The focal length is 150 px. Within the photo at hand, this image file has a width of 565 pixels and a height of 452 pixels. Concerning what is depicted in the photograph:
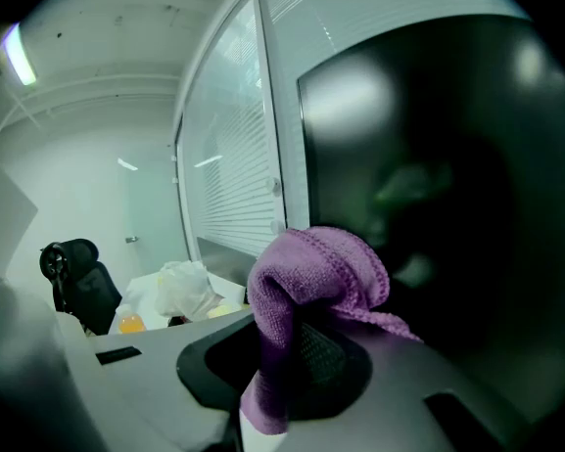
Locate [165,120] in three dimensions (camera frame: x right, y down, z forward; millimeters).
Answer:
(-1802, -1676, 1674)

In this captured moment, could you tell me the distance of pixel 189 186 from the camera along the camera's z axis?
1081 mm

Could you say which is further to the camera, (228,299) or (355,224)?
(228,299)

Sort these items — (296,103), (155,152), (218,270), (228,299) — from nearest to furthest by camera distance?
(296,103), (228,299), (218,270), (155,152)

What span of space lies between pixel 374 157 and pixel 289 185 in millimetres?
244

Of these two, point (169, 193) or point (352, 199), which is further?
point (169, 193)

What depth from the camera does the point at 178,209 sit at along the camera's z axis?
6.299 feet

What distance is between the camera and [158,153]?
1.68 meters

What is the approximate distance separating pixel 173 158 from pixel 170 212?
83.7 centimetres

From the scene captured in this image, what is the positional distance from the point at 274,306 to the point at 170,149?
2.69m

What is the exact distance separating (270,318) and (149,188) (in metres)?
2.54

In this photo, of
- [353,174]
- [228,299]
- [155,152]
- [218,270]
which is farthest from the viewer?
[155,152]

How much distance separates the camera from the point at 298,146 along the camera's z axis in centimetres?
26.1

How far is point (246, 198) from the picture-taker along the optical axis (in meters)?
0.42

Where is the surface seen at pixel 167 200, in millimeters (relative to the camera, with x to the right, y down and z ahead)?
(-1666, -396, 1822)

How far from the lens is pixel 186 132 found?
105.3 cm

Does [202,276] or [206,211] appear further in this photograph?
[206,211]

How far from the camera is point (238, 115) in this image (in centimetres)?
39.1

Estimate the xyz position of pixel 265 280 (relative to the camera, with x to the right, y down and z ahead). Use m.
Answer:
(-0.009, 0.028, 0.073)

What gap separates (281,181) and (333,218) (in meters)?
0.24

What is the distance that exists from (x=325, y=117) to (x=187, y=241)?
2423mm

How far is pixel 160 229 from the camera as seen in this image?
176.6 centimetres

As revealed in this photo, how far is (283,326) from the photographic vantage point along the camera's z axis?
2.86 inches
